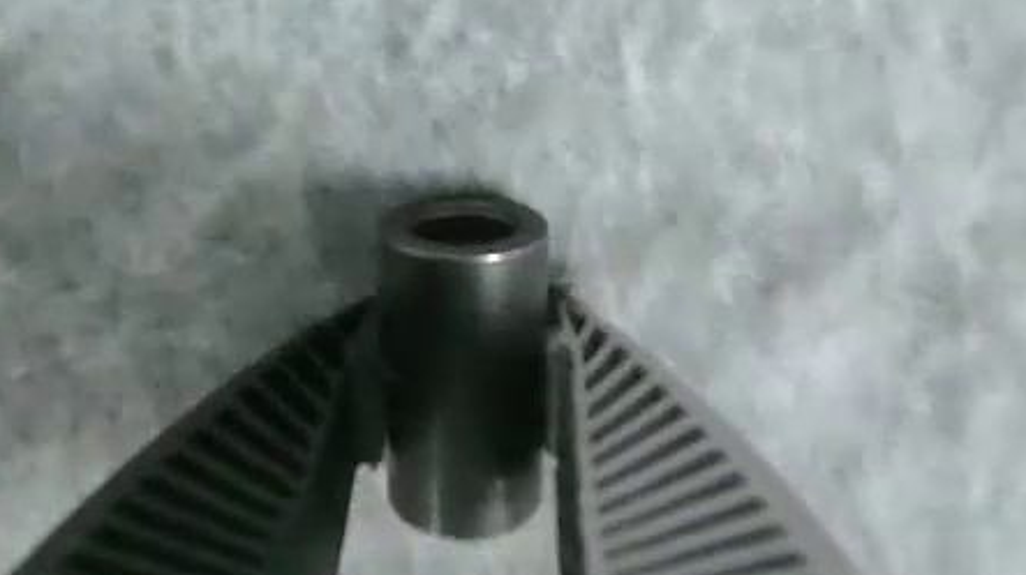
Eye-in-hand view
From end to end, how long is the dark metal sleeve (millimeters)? About 38 millimetres.
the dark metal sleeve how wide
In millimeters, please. About 18 millimetres.
